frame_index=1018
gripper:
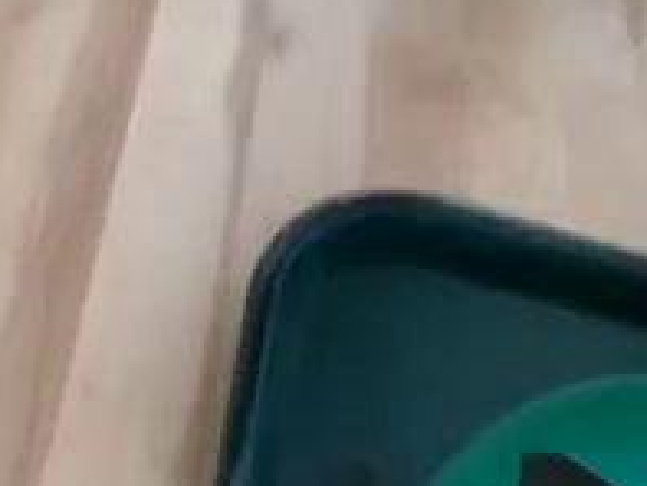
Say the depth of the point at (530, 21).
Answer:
52.6cm
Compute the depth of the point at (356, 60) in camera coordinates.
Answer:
46.9cm
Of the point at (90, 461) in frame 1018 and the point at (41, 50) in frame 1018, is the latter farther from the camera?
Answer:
Yep
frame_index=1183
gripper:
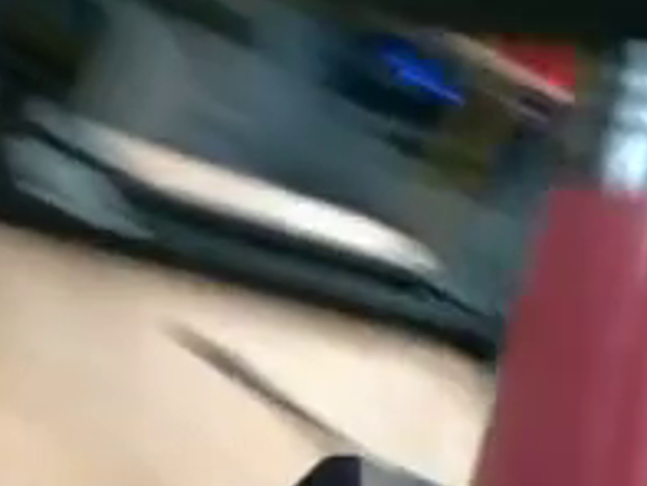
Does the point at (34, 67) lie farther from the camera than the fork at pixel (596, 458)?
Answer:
Yep
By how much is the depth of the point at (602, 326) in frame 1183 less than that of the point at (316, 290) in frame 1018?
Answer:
30.7cm
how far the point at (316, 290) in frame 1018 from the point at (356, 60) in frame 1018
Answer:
13.6cm
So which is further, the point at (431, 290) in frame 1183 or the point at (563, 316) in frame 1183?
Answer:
The point at (431, 290) in frame 1183
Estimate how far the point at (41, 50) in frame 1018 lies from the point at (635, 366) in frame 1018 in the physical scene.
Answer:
25.8cm
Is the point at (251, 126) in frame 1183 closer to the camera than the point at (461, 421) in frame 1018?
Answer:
Nope
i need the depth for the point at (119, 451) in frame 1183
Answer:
46.2cm
